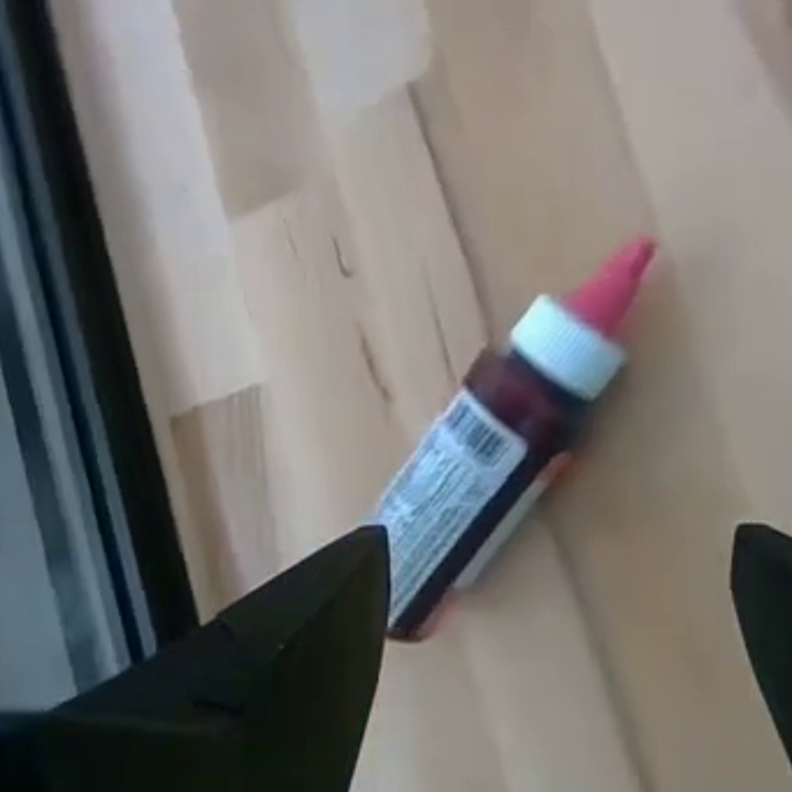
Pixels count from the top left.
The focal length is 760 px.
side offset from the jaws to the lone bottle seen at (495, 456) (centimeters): left 1.1
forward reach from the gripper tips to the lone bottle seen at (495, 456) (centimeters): 7.4
